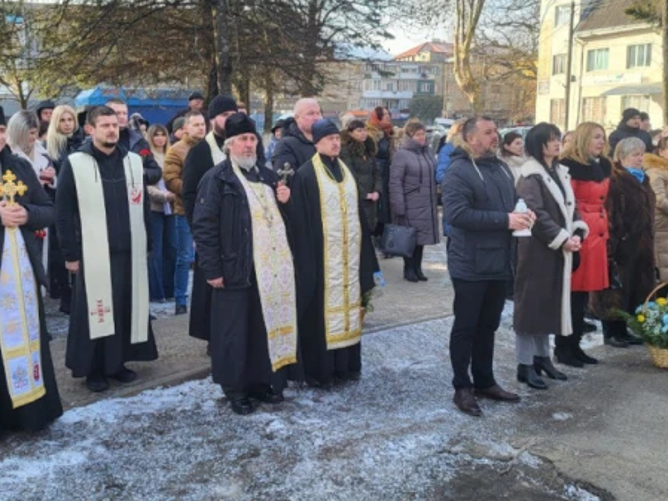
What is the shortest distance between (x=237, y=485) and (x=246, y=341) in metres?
1.25

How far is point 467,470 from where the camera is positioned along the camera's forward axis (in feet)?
14.2

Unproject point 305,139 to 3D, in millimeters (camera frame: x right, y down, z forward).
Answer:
(-225, -880, 6123)

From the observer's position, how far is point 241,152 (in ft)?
17.0

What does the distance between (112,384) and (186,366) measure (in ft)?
2.05

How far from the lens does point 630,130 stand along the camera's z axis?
28.5 feet

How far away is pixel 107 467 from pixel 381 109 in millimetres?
6779

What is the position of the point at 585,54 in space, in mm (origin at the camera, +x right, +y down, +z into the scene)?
(14070, -11021, 44147)

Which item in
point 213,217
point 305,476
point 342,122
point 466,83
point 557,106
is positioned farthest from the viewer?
point 557,106

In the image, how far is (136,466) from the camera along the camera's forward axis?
4305 millimetres

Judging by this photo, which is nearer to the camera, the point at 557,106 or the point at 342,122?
the point at 342,122

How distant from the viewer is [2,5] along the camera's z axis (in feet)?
59.3

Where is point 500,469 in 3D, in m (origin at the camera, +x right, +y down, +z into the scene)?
(0.91, 1.20, 4.36)

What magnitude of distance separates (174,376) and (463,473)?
2454mm

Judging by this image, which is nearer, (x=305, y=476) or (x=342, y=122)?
(x=305, y=476)

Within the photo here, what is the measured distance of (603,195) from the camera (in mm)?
6350

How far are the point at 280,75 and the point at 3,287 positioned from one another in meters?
11.8

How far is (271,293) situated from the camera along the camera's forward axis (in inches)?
206

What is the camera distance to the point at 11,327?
179 inches

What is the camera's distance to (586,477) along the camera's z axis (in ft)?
14.0

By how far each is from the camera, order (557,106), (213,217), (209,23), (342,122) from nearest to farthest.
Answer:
(213,217), (342,122), (209,23), (557,106)

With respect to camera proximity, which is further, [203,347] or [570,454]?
[203,347]

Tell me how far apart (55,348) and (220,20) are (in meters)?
6.23
